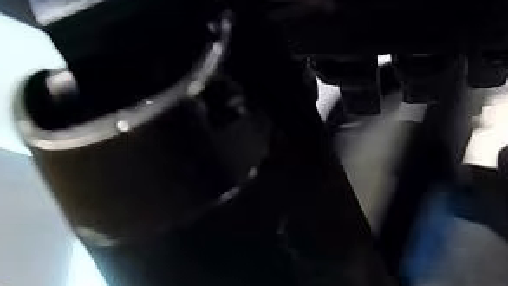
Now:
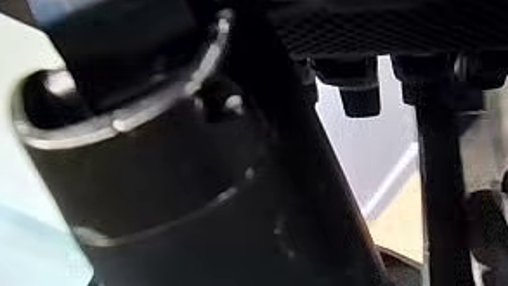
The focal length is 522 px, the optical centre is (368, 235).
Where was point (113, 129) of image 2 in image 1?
on the gripper
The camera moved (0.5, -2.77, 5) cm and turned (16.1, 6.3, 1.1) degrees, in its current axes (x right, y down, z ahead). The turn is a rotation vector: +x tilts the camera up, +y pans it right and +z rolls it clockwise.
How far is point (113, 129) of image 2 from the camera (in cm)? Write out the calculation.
Match in image 1: it moves with the camera, so can't triangulate
Estimated depth ≈ 4.9 cm
